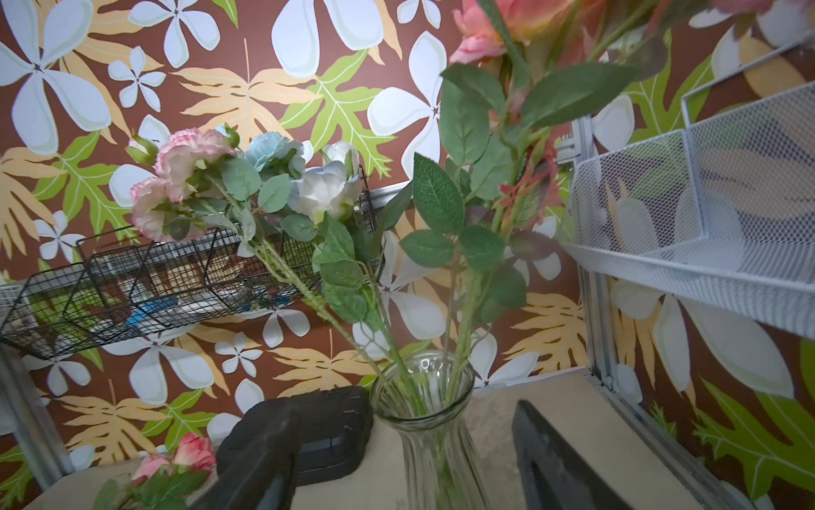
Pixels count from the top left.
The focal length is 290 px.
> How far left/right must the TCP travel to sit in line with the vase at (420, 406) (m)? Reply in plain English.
The side-to-side move that centers the gripper on the vase at (420, 406) is 0.01 m right.
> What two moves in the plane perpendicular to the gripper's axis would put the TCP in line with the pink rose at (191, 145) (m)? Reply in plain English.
In the gripper's frame, pointing the fingers straight at the pink rose at (191, 145) calls for a shift of 0.21 m left and 0.05 m up.
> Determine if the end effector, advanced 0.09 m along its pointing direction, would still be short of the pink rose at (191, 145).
yes
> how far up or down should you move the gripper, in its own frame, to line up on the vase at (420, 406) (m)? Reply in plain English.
For the arm to point straight at the vase at (420, 406), its up/down shift in the gripper's frame is 0.14 m down.
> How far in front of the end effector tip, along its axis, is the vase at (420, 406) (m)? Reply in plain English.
Ignoring sideways offset, the vase at (420, 406) is ahead of the fingertips along the gripper's pointing direction by 0.11 m.
